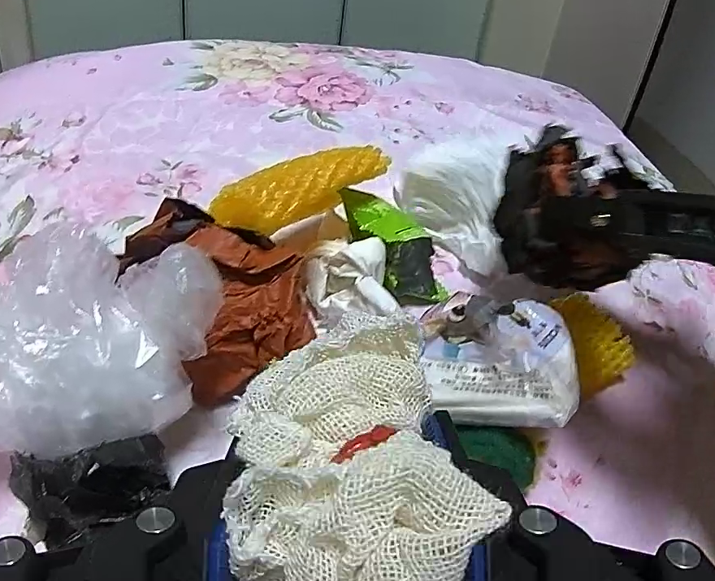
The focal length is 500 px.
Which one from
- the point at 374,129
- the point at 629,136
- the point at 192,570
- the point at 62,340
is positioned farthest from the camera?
the point at 629,136

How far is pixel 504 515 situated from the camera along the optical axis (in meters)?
0.076

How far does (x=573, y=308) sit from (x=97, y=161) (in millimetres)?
293

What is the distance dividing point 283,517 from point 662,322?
0.258m

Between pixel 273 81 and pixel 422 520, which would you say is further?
pixel 273 81

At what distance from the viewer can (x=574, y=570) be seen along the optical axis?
0.198 feet

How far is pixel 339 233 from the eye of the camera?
0.737 ft

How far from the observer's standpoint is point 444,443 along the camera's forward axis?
0.096 m

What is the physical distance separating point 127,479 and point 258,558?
0.071 metres

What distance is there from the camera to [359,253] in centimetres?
21.1

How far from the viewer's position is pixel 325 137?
0.335 metres

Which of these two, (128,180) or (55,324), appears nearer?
(55,324)

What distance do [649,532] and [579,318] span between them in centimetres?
10.5

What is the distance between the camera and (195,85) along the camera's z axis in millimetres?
366

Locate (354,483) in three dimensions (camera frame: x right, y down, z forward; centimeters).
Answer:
(0.0, 3.2, 8.0)

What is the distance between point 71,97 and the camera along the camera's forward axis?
33.4 centimetres

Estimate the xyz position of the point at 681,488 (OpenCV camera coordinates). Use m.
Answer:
(0.147, 0.088, 0.179)

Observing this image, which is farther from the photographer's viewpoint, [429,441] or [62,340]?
[62,340]

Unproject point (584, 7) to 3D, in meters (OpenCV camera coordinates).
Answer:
(0.485, -0.601, 0.862)

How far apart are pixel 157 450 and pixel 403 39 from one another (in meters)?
1.185

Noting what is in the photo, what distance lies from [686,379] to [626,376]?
1.72 inches

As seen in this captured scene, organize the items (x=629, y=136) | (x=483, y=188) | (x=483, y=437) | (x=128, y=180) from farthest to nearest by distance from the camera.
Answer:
(x=629, y=136), (x=128, y=180), (x=483, y=188), (x=483, y=437)

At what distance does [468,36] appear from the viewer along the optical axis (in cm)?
114.4
